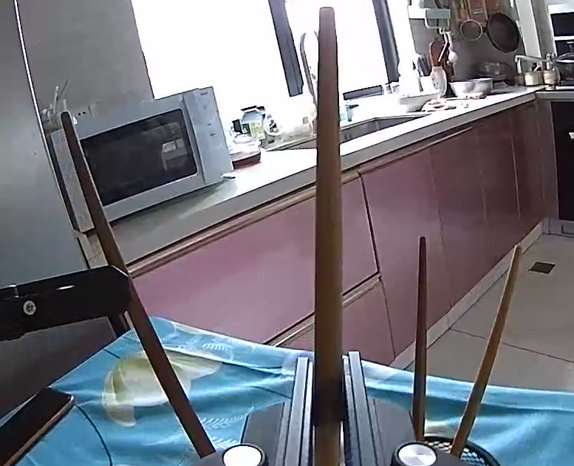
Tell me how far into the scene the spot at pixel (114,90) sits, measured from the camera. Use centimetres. 134.3 centimetres, roughly.
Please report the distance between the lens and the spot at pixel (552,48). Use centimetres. Depth: 221.3 centimetres.
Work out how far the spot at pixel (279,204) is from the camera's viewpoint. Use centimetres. The depth is 107.7 centimetres.
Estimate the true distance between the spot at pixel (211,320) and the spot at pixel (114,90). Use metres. About 0.843 metres apart.
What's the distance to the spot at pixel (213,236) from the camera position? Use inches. That's 38.3 inches.
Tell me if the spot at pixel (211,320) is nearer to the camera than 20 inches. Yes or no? No.
